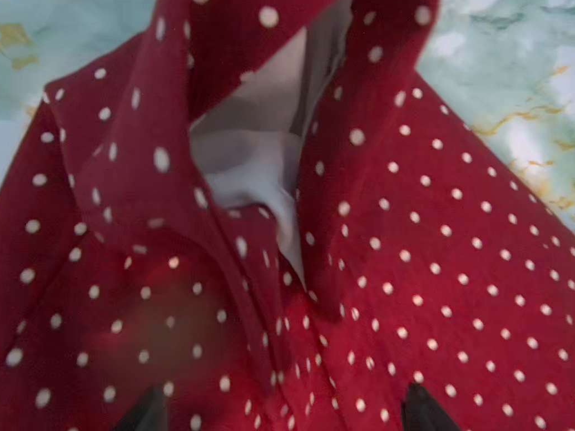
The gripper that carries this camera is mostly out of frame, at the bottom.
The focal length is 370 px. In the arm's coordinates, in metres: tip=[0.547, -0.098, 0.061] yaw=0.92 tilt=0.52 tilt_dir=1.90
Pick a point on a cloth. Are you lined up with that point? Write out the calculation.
Cloth: at (128, 286)
Where the gripper would land: (255, 366)
Error right in the picture ≈ -0.036 m
Error up in the picture ≈ 0.024 m
Picture right, in the arm's axes = (cos(yaw), sin(yaw)) = (cos(0.92), sin(0.92)) = (0.606, 0.796)
Picture up, in the arm's axes = (-sin(yaw), cos(yaw)) = (-0.796, 0.606)
Move = error right × picture right + error up × picture up = -0.036 × (0.606, 0.796) + 0.024 × (-0.796, 0.606) = (-0.041, -0.014) m
New position = tip + move = (0.547, -0.098) + (-0.041, -0.014) = (0.506, -0.112) m
Length of the move = √((-0.041)² + (-0.014)²) = 0.043 m
Lined up (within 0.02 m)? 0.043 ≥ 0.02, so no
